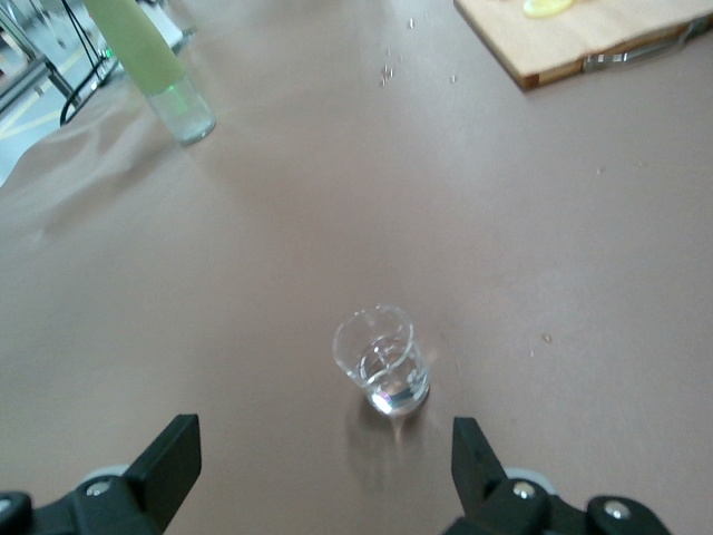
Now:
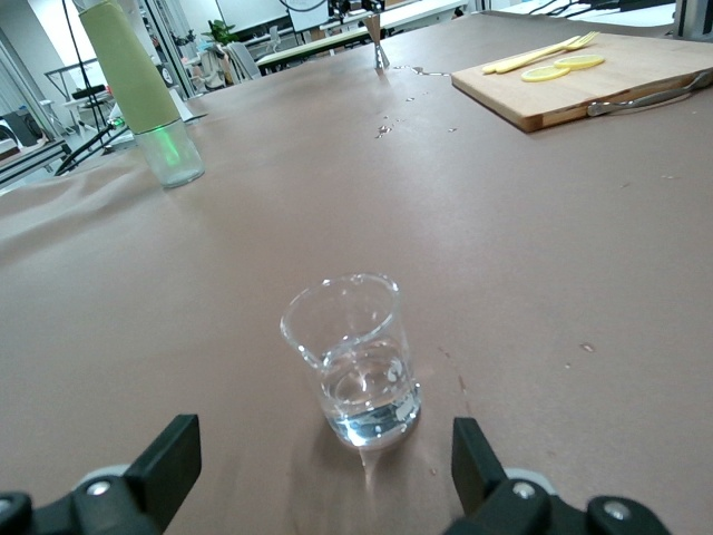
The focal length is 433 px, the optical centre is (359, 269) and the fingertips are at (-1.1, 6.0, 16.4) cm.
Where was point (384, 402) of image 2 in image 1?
[405, 388]
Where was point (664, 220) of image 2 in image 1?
[626, 215]
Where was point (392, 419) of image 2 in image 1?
[411, 399]
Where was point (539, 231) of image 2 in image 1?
[525, 219]
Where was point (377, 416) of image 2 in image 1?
[400, 397]
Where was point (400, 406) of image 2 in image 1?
[416, 392]
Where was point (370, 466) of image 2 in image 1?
[398, 427]
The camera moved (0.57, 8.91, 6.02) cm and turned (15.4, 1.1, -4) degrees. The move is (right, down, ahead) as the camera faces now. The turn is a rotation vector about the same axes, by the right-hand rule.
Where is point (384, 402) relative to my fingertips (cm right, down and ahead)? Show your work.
Same point in image 1: (405, 388)
Lens distortion: small
Without the rotation = (405, 388) rotated by (-15.4, -1.1, 4) degrees = (388, 529)
Parallax in y = 529 - 402 = 127 px
Pixels from centre = 529 - 269 = 260 px
Depth = (focal length × move down - pixels from centre × move ahead) / parallax = (433 × 8.91 - 260 × 6.02) / 127 = (3858.03 - 1565.2) / 127 = 2292.83 / 127 = 18.1 cm
Right of the camera = (x - centre x) × depth / focal length = (384 - 359) × 18.1 / 433 = 1.0 cm
Down from the camera = (y - centre y) × depth / focal length = (402 - 269) × 18.1 / 433 = 5.6 cm
From the fingertips = (right, down, depth) - fingertips = (1.0, 5.6, 18.1) - (-1.1, 6.0, 16.4) = (2.1, -0.4, 1.7) cm
If I closed now, would that point be between the fingertips? no
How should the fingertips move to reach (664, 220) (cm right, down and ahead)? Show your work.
Same point in image 1: (626, 215)
Lens distortion: small
Without the rotation = (626, 215) rotated by (-15.4, -1.1, 4) degrees = (616, 351)
Parallax in y = 351 - 220 = 131 px
Pixels from centre = 351 - 269 = 82 px
Depth = (focal length × move down - pixels from centre × move ahead) / parallax = (433 × 8.91 - 82 × 6.02) / 131 = (3858.03 - 493.64) / 131 = 3364.39 / 131 = 25.7 cm
Right of the camera ≈ 18.4 cm
Down from the camera ≈ -3.0 cm
From the fingertips = (right, down, depth) - fingertips = (18.4, -3.0, 25.7) - (-1.1, 6.0, 16.4) = (19.5, -9.0, 9.3) cm
If I closed now, would that point be between the fingertips? no
